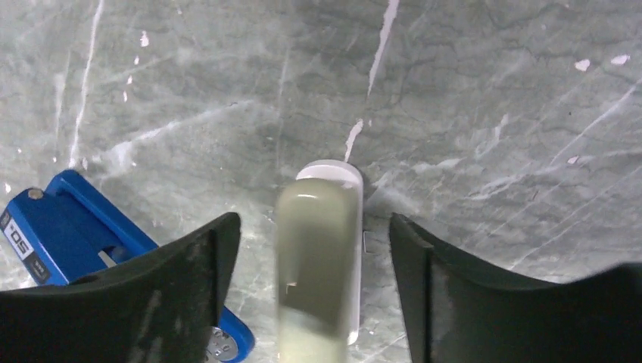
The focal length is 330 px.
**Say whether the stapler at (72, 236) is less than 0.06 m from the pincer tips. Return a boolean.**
false

